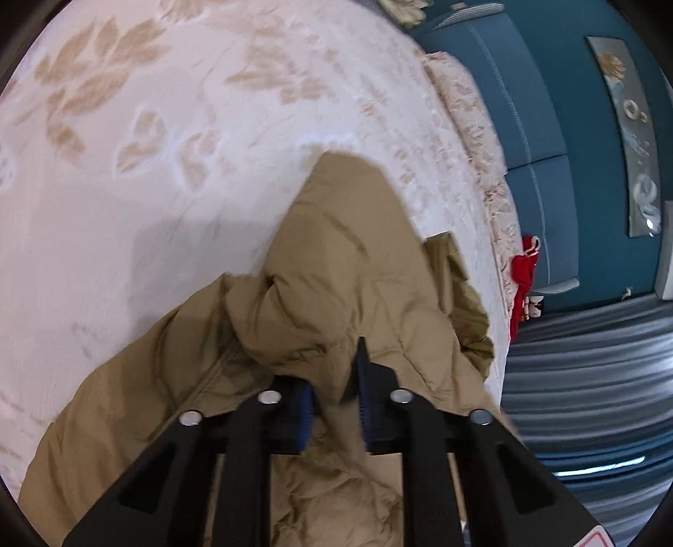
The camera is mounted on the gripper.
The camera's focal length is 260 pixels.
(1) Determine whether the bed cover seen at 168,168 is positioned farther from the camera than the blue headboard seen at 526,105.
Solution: No
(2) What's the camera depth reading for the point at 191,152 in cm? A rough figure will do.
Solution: Approx. 12cm
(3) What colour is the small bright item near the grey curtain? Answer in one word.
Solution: Red
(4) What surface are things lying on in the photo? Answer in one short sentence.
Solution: They are on a bed with a pale, leaf-patterned cover.
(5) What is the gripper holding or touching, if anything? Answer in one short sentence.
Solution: The gripper is touching a tan piece of clothing that looks like a jacket.
